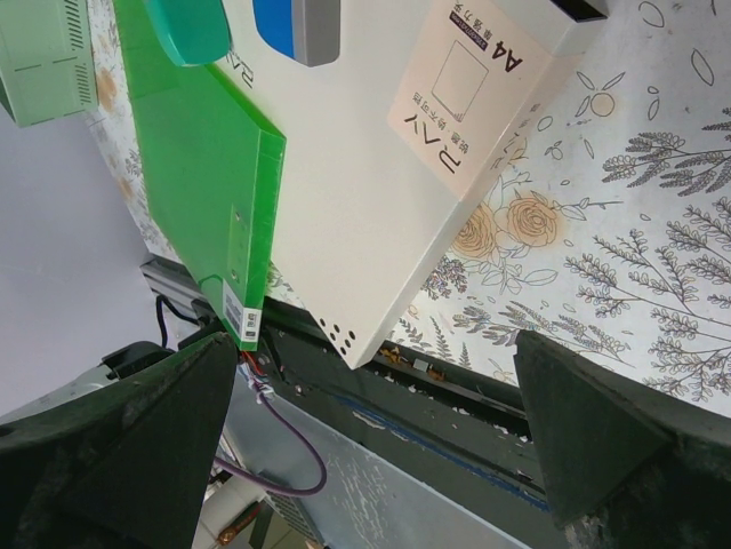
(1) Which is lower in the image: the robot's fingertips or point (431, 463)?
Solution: Point (431, 463).
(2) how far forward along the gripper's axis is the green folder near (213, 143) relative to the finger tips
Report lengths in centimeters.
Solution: 26.6 centimeters.
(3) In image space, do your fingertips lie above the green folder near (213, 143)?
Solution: No.
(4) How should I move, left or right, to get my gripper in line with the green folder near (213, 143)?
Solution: Left.
